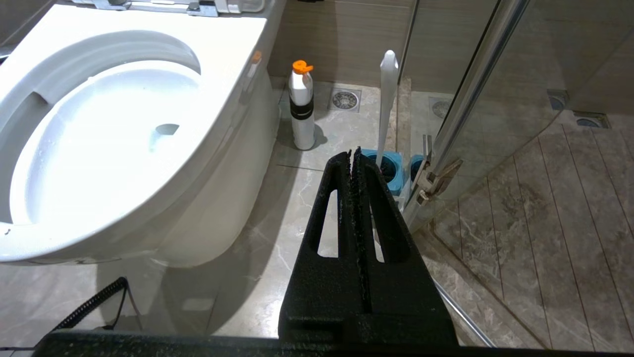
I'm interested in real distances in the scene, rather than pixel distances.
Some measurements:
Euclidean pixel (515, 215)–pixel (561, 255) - 12 cm.
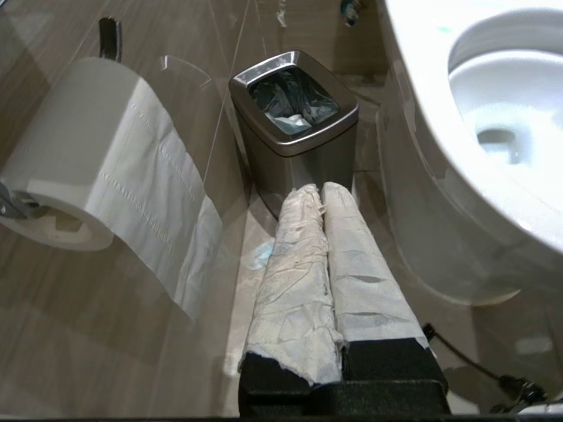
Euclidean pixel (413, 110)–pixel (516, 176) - 26 cm.
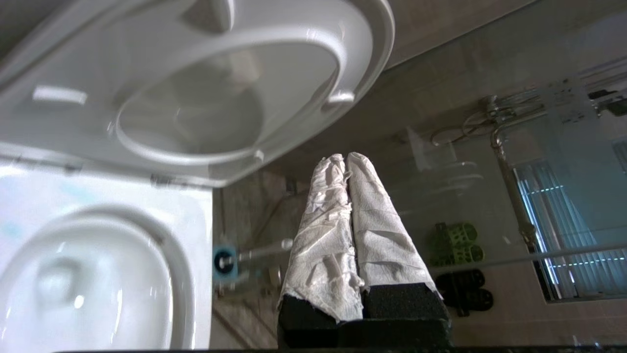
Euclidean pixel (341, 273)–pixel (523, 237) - 147 cm.
